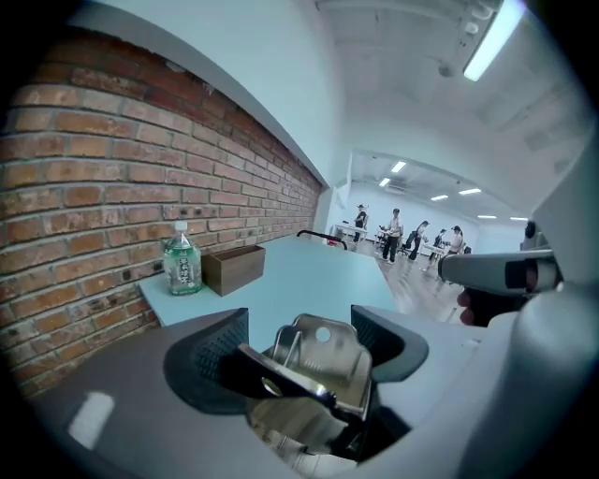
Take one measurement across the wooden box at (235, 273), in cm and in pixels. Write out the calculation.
Actual size ~ 12.3 cm
Edge pixels: (230, 248), (239, 288)
Apparent size = sqrt((239 - 230)**2 + (288 - 248)**2) = 41 px
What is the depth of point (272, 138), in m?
0.714
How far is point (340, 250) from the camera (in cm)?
113.4
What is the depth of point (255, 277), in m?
0.471
